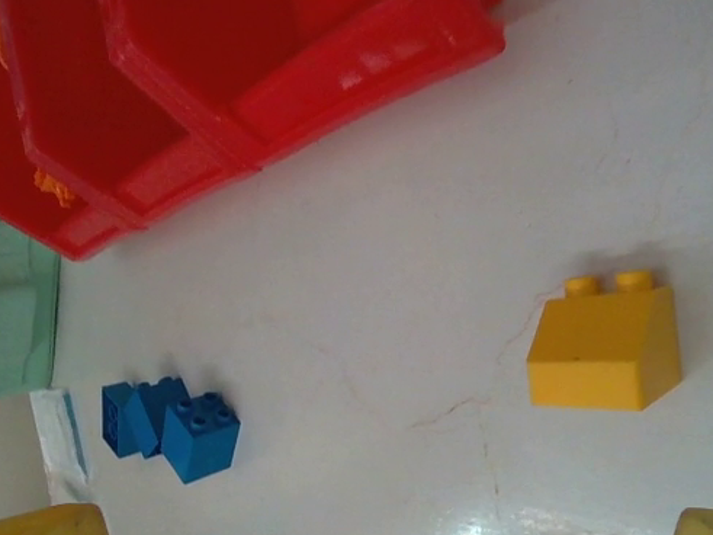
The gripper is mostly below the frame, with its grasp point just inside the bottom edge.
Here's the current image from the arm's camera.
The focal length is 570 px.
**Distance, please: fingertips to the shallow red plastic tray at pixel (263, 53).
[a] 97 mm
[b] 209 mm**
b

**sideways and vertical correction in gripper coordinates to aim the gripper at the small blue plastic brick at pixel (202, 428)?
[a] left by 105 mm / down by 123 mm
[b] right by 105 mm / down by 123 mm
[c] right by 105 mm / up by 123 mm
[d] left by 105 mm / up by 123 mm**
a

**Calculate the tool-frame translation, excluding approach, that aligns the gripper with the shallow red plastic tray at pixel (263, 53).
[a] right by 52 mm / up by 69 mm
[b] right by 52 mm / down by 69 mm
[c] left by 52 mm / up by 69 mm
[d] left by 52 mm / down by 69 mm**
c

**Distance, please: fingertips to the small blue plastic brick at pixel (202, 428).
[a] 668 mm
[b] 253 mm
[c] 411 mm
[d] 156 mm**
b

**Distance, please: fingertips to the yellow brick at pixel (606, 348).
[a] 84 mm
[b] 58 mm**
a

